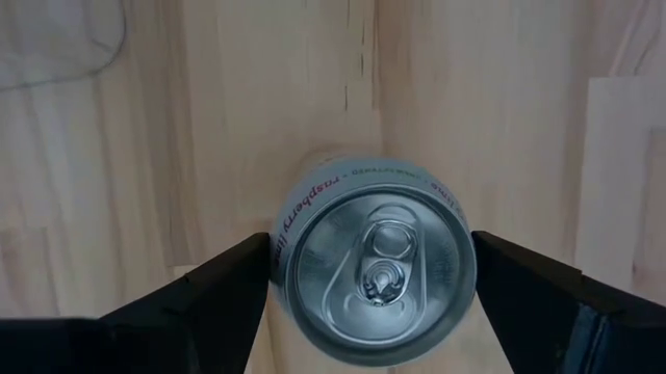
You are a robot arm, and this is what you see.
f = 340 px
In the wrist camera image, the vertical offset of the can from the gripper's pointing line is 5 mm down.
